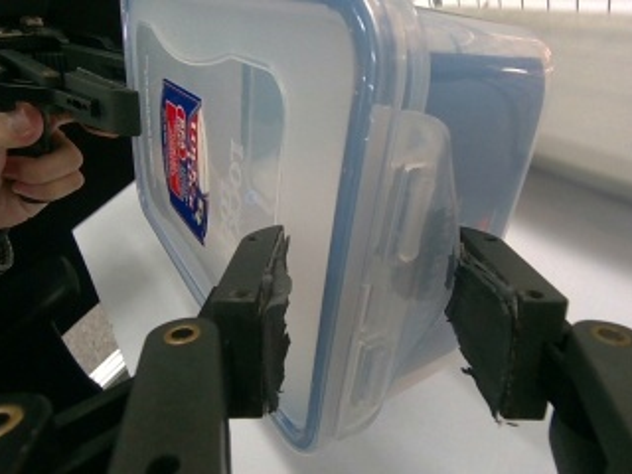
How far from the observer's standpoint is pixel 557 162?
0.267 m

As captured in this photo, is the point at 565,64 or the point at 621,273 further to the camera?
the point at 565,64

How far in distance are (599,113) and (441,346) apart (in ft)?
0.739

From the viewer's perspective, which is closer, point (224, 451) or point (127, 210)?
point (224, 451)

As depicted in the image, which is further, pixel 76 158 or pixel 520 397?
pixel 76 158

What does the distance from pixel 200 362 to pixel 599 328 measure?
0.213ft

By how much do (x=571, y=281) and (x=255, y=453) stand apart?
0.675ft

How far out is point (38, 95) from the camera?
0.218 m

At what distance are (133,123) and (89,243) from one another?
0.312 metres

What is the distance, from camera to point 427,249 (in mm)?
105

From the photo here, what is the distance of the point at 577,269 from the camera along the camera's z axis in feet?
0.771

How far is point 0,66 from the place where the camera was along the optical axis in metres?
0.215

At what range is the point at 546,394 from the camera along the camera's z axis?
7.5 cm

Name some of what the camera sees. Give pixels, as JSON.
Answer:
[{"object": "container", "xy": [309, 127]}]

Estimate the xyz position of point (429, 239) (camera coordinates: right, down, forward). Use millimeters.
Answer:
(28, 1, 104)

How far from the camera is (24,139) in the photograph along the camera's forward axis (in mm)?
243

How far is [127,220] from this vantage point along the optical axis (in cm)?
48.5

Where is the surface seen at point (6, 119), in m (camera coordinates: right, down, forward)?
(-0.167, -0.064, 0.235)
